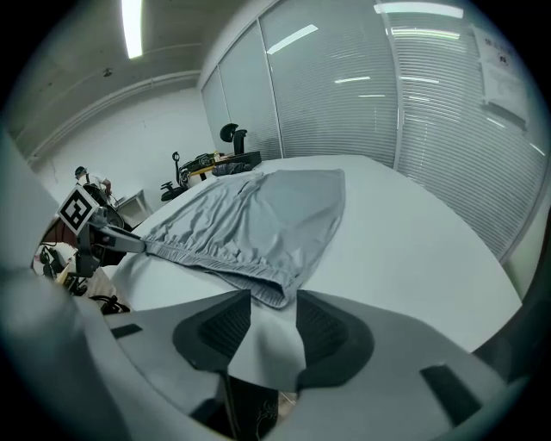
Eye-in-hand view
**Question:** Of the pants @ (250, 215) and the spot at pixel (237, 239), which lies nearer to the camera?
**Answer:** the spot at pixel (237, 239)

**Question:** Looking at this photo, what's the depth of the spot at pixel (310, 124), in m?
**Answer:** ~0.930 meters

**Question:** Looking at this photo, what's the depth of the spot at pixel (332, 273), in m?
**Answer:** ~0.136 meters

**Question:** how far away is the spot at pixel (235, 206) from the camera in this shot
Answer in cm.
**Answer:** ~30.5 centimeters

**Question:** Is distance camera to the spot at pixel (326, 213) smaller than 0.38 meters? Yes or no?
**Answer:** yes

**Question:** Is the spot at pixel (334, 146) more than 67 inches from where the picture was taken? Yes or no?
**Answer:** no

